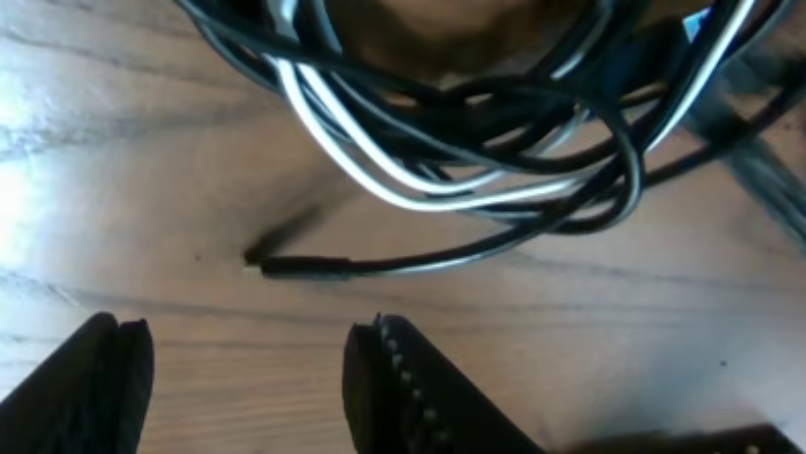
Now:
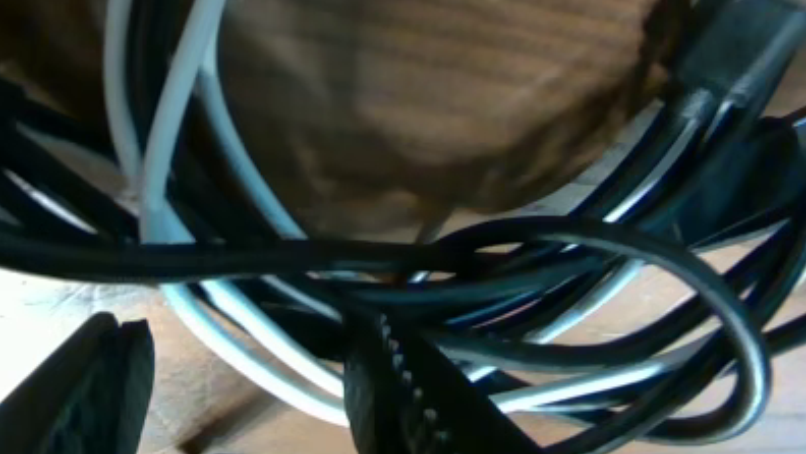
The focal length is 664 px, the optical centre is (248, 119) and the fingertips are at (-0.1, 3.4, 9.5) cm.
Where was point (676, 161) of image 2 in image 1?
[598, 38]
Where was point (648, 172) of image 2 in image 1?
[578, 44]
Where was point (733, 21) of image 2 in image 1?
out of view
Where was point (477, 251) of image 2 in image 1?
[467, 99]
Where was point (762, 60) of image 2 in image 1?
out of view
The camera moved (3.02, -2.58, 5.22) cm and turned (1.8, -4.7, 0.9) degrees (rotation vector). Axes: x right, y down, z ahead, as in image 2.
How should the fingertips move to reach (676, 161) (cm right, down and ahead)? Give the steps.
Match in image 1: (598, 38)
Lens distortion: small
With the camera's turn undone = (598, 38) rotated by (-1.8, 4.7, -0.9) degrees = (668, 50)
Shift in y = 50 - 161 = -111 px
Pixels from centre = 50 - 119 = -69 px
Depth = (focal length * move down - pixels from centre * move ahead) / shift = (664 * (-2.58) - (-69) * 5.22) / (-111) = (-1713.12 - (-360.18)) / (-111) = -1352.94 / (-111) = 12.2 cm
Right of the camera = (x - centre x) * depth / focal length = (676 - 248) * 12.2 / 664 = 7.9 cm
Down from the camera = (y - centre y) * depth / focal length = (161 - 119) * 12.2 / 664 = 0.8 cm
Offset = (right, down, depth) - fingertips = (7.9, 0.8, 12.2) - (-0.1, 3.4, 9.5) = (8.0, -2.6, 2.7) cm
Would closing now pinch that exact spot? no
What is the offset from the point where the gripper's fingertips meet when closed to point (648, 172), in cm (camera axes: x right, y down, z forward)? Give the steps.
Match in image 1: (578, 44)
Lens distortion: small
With the camera's turn undone = (578, 44) rotated by (-1.8, 4.7, -0.9) degrees = (647, 56)
Shift in y = 56 - 172 = -116 px
Pixels from centre = 56 - 119 = -63 px
Depth = (focal length * move down - pixels from centre * move ahead) / shift = (664 * (-2.58) - (-63) * 5.22) / (-116) = (-1713.12 - (-328.86)) / (-116) = -1384.26 / (-116) = 11.9 cm
Right of the camera = (x - centre x) * depth / focal length = (648 - 248) * 11.9 / 664 = 7.2 cm
Down from the camera = (y - centre y) * depth / focal length = (172 - 119) * 11.9 / 664 = 0.9 cm
Offset = (right, down, depth) - fingertips = (7.2, 0.9, 11.9) - (-0.1, 3.4, 9.5) = (7.3, -2.5, 2.4) cm
Would closing now pinch that exact spot? no
